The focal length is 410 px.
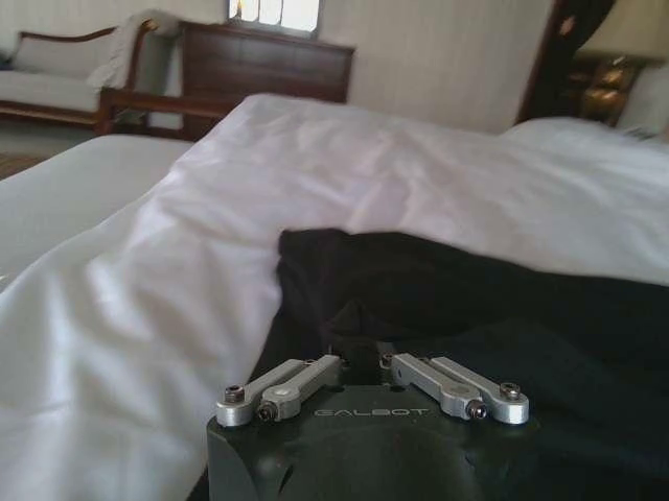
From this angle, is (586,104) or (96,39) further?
(96,39)

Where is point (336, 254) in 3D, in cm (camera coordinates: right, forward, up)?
(0.0, 33.7, 0.2)

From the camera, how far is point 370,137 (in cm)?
96.4

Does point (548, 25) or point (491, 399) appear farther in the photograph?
point (548, 25)

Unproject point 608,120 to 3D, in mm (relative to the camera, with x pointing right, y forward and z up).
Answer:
(1564, 2351, 780)

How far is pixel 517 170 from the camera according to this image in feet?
2.979

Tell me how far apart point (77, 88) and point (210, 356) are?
303.7 cm

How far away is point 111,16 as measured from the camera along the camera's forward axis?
2.956 m

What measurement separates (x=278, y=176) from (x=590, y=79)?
3.667 metres

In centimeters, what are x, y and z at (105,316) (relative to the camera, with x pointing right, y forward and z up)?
(-14.0, 24.9, -3.7)

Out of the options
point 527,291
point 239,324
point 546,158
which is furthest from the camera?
point 546,158

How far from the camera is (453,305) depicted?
302 mm

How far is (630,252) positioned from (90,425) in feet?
2.130

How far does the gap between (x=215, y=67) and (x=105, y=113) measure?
1546mm

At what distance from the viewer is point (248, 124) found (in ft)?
3.196

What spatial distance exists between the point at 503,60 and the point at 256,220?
3.648 metres

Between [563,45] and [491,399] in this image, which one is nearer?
[491,399]

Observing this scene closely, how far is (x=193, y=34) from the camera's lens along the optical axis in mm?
2675

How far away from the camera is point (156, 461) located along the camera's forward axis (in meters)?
0.176

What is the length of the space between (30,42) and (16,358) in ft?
12.077

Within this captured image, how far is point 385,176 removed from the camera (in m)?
0.678

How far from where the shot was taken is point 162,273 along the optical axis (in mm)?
299

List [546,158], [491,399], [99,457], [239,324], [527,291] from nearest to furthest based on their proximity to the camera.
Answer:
[491,399]
[99,457]
[239,324]
[527,291]
[546,158]
